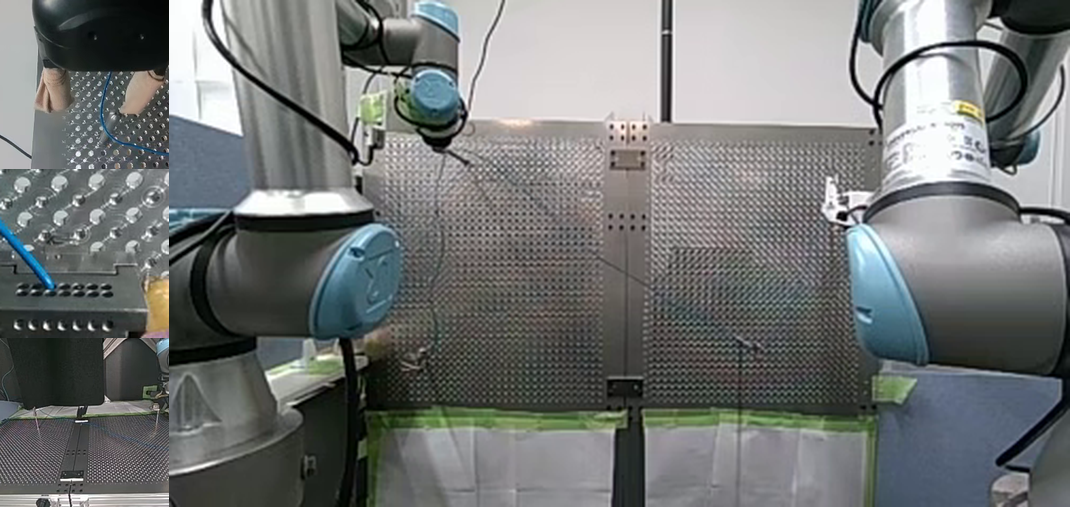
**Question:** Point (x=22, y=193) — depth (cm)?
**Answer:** 24.9

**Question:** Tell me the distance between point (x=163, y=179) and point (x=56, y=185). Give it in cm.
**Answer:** 5.7

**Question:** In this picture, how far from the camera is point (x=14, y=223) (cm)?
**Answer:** 25.6

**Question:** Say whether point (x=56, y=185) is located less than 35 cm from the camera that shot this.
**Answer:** Yes.

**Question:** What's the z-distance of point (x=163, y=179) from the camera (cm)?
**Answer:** 25.0

